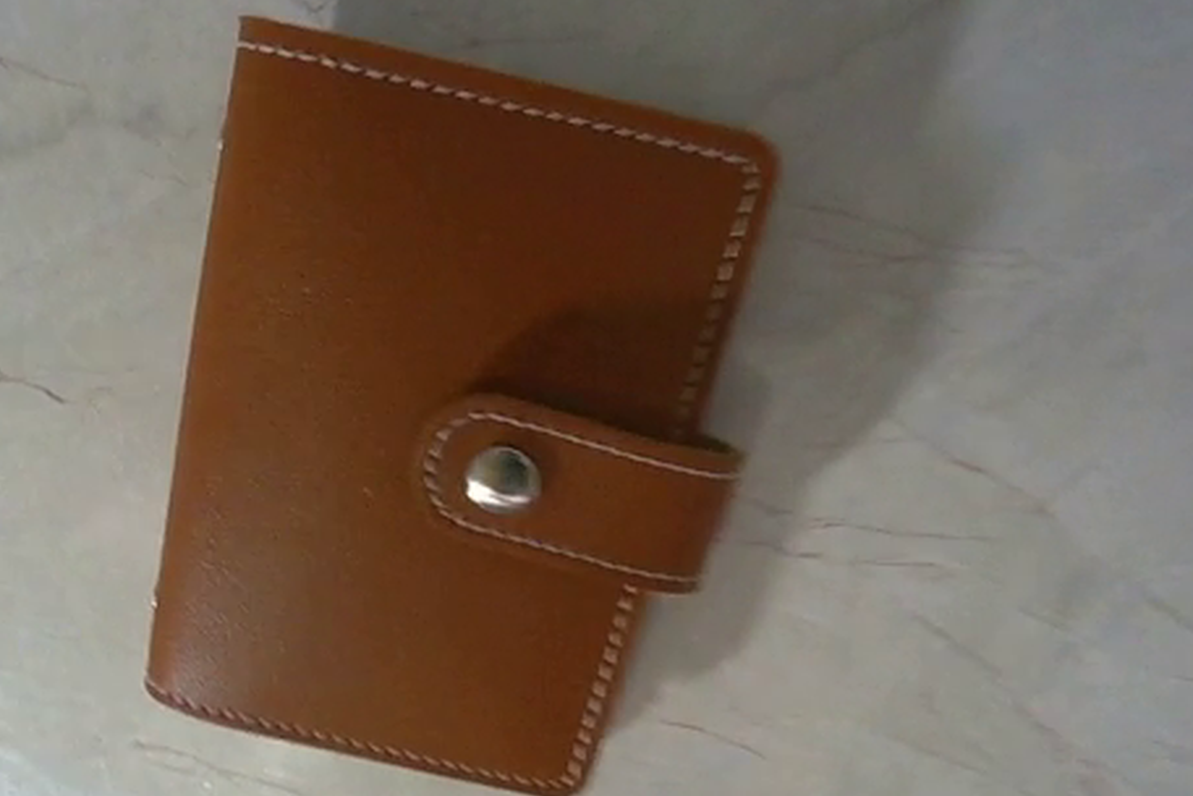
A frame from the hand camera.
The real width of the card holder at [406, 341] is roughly 8.1 cm.
